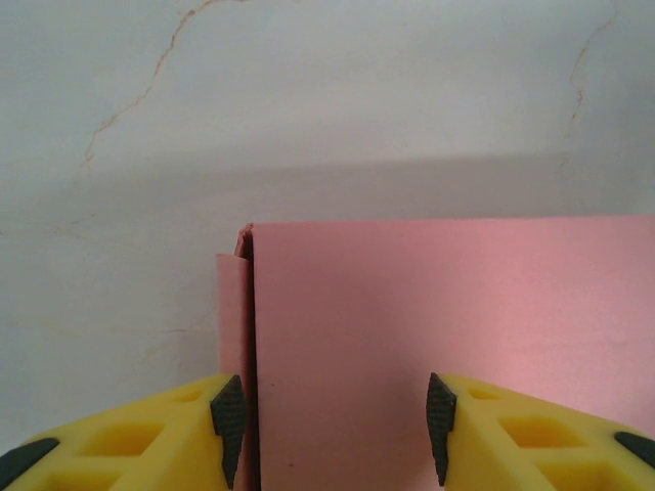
camera range to the surface at (443, 215) (meters): 0.151
the surface at (518, 408) depth (from camera) (meters): 0.072
lens-to-surface at (438, 44) distance (meters): 0.158
the surface at (434, 431) camera distance (meters): 0.088
depth to the surface at (431, 461) (meters): 0.105
the surface at (167, 168) camera distance (meters): 0.136
the surface at (214, 221) distance to camera (meters): 0.137
straight-line distance the surface at (431, 461) to the surface at (518, 408) (meters): 0.044
